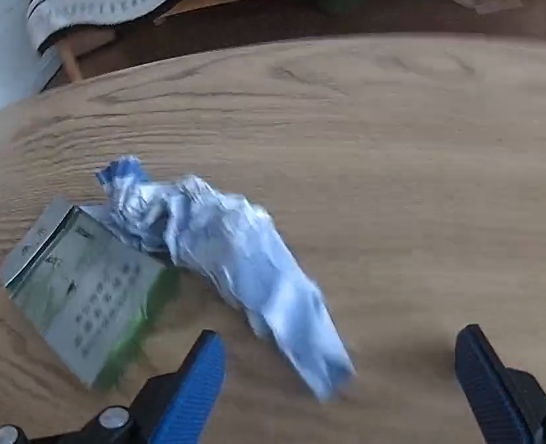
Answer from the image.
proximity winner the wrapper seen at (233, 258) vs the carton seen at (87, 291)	the wrapper
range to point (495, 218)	14.2 centimeters
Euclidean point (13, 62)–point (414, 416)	183.6 centimeters
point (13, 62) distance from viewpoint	134.6 centimeters
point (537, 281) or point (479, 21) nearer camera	point (537, 281)
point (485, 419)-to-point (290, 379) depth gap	4.7 centimeters
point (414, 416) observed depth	10.8 centimeters
